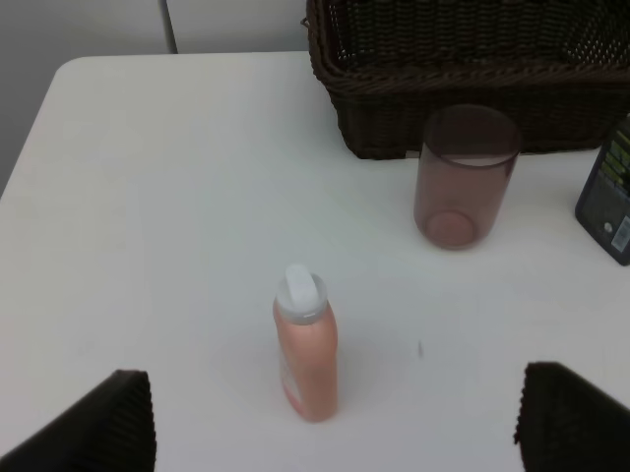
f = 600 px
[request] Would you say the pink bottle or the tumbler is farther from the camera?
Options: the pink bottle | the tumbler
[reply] the tumbler
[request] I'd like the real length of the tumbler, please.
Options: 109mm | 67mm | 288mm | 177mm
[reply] 109mm
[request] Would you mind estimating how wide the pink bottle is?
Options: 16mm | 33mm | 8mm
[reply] 33mm
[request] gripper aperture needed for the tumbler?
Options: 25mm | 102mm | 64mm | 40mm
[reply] 64mm
